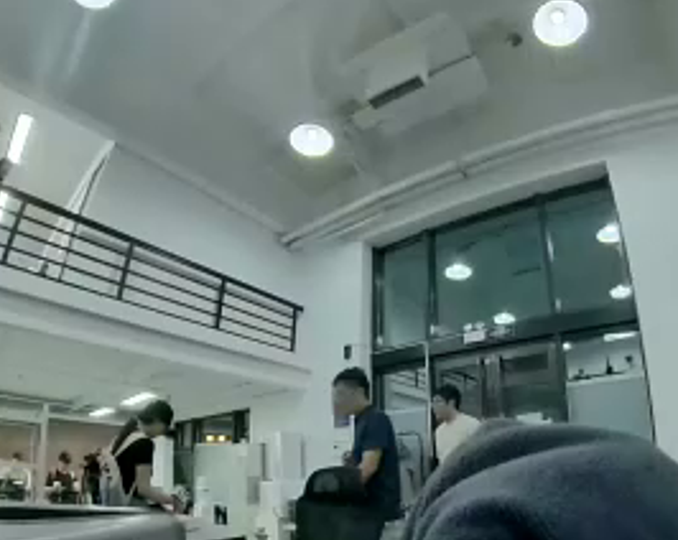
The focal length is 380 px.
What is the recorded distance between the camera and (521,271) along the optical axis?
4.403m

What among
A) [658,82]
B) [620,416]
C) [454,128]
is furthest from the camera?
[454,128]

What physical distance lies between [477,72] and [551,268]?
7.764 ft

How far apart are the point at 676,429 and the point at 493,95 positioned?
4416 millimetres

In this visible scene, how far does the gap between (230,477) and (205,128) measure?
4.769 m

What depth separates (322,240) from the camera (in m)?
6.305

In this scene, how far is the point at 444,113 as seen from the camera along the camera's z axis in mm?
5031

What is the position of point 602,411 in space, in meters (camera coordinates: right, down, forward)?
(2.614, 1.321, 3.059)

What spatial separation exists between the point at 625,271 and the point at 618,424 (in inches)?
68.17

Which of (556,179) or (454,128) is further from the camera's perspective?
(454,128)

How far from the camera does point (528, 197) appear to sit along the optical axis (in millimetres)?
4727

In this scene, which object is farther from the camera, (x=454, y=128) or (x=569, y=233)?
(x=454, y=128)

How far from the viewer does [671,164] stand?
3374 millimetres

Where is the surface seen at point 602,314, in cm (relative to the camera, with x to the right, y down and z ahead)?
(272.4, 33.2, 342.7)

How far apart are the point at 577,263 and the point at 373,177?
309.4cm

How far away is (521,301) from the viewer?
165.95 inches

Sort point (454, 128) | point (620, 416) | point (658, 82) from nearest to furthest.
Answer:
point (620, 416) → point (658, 82) → point (454, 128)

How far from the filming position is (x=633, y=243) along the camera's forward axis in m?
3.362

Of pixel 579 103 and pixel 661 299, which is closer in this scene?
pixel 661 299

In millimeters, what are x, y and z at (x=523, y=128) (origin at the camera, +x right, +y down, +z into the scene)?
(2118, -1856, 4478)

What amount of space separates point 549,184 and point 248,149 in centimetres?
400.0

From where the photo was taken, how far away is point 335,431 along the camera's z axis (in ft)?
16.075

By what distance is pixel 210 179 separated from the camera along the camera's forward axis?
5.716 m
